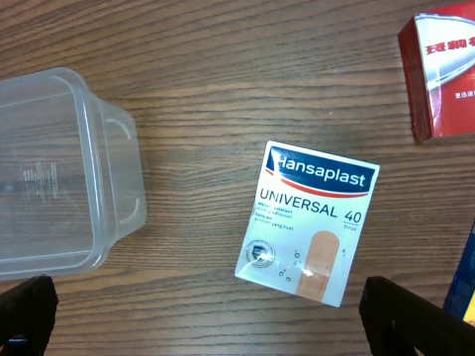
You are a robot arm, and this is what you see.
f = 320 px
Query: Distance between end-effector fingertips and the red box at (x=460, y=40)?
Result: ~242mm
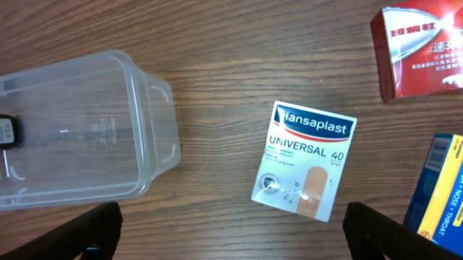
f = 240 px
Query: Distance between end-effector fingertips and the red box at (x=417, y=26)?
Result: ~243mm
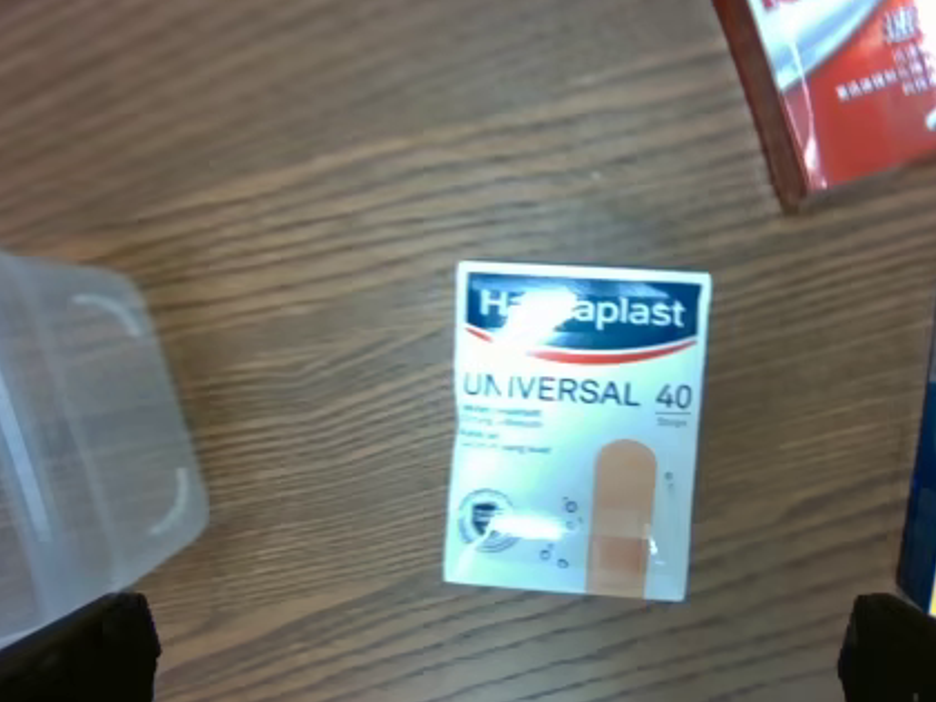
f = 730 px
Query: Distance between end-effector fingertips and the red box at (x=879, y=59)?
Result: ~214mm
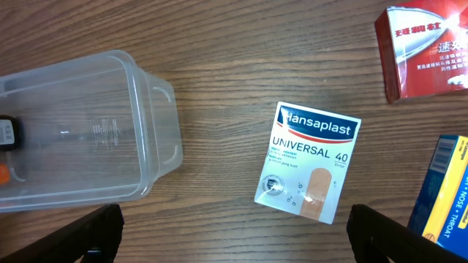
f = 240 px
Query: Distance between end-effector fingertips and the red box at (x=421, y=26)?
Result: ~243mm
